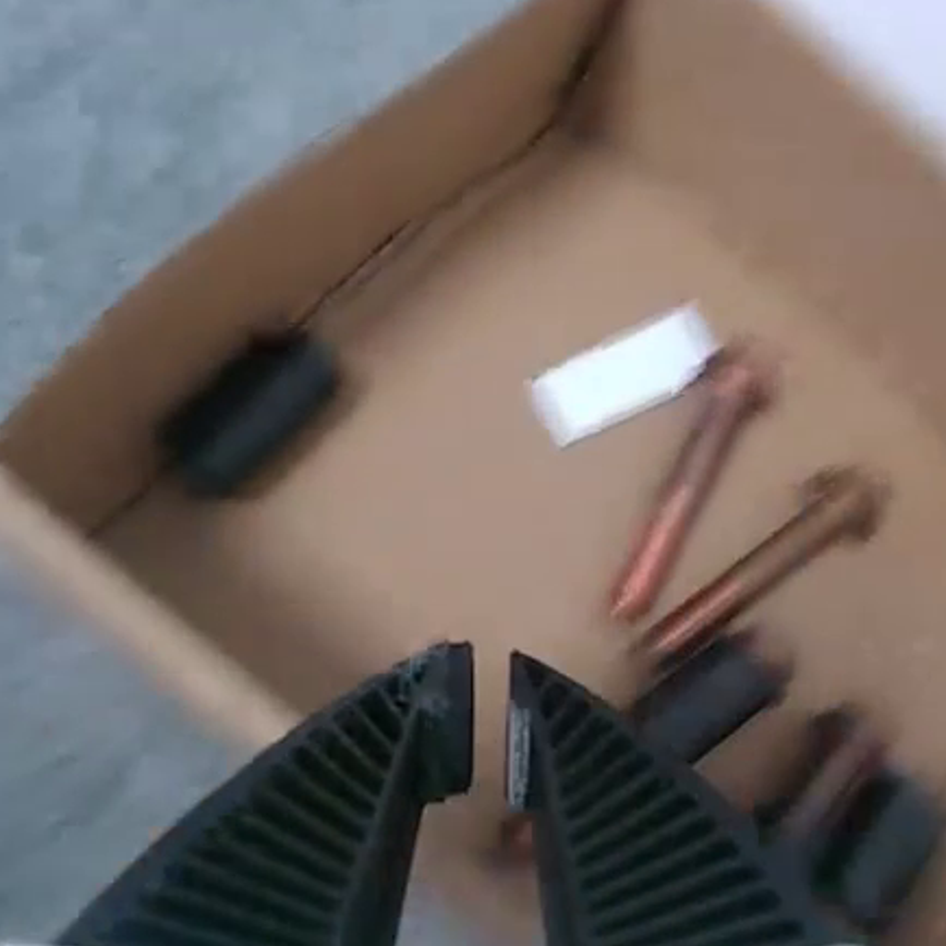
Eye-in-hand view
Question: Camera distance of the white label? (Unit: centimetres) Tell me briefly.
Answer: About 24.2 cm from the camera.

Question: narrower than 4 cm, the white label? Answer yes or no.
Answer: Yes

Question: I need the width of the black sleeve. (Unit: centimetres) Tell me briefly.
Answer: Somewhere near 2.0 cm.

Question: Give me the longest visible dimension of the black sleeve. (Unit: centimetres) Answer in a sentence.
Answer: I'd put the black sleeve at 3.9 cm.

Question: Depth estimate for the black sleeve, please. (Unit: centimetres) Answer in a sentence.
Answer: I'd say 19.3 cm.

